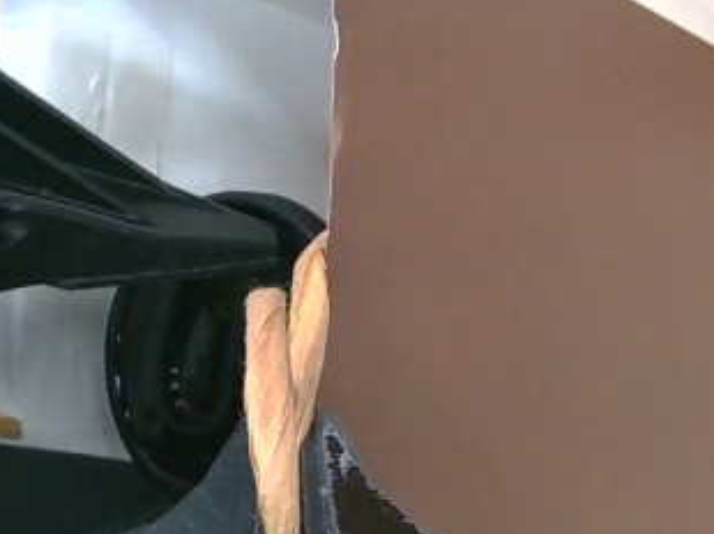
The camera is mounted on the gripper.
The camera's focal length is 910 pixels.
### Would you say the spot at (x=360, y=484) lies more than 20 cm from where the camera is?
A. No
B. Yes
A

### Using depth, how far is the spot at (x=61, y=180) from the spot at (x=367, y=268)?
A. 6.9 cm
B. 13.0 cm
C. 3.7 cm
A

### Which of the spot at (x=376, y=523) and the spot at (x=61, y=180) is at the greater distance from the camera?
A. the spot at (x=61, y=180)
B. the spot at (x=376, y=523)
A

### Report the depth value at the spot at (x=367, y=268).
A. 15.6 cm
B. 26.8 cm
A

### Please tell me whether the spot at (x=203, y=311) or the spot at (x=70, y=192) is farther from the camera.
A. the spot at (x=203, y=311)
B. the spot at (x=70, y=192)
A

